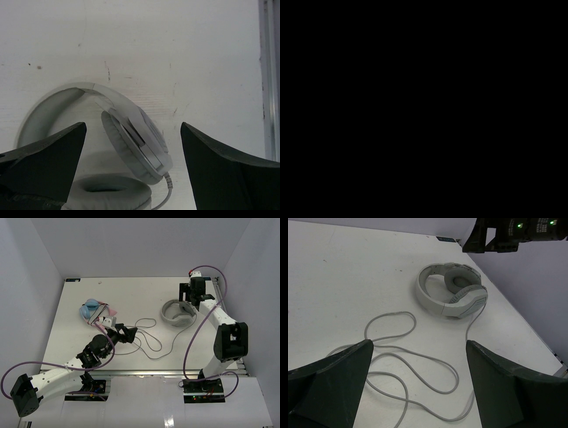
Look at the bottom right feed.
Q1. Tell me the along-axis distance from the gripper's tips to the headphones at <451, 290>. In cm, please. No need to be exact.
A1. 36

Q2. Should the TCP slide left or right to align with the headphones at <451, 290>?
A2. right

